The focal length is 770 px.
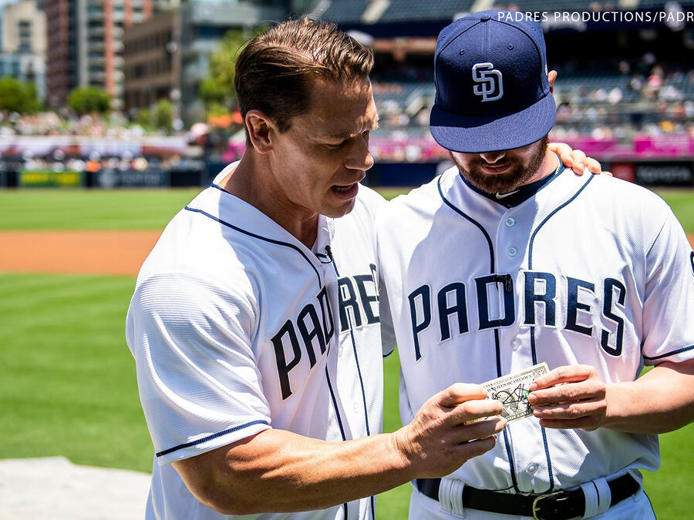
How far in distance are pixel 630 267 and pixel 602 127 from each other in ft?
114

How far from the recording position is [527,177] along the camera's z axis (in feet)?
7.17

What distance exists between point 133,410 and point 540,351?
457cm

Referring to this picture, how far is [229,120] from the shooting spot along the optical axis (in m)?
53.1

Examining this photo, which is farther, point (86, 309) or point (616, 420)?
point (86, 309)

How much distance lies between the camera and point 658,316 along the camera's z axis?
6.83 ft

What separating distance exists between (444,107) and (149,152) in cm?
5726

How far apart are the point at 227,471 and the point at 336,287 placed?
2.04 feet

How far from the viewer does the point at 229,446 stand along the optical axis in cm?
168

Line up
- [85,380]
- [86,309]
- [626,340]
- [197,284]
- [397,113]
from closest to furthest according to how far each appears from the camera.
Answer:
[197,284] → [626,340] → [85,380] → [86,309] → [397,113]

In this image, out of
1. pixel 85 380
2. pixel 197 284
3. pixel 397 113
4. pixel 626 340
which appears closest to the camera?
pixel 197 284

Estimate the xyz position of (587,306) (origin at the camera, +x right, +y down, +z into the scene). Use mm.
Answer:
(657, 126, 2085)

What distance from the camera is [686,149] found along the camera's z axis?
30.4 meters

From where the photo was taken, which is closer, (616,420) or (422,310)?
(616,420)

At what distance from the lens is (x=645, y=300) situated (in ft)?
6.93

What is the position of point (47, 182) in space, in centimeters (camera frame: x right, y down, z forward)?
(-1404, -361, 3643)

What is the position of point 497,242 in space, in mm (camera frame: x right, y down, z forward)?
(430, -51, 2186)

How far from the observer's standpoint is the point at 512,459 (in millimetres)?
2097

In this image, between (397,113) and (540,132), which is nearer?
(540,132)

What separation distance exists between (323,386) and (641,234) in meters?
0.96

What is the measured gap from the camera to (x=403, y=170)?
99.6ft

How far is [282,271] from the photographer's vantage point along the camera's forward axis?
194cm

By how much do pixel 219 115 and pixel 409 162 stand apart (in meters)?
45.7
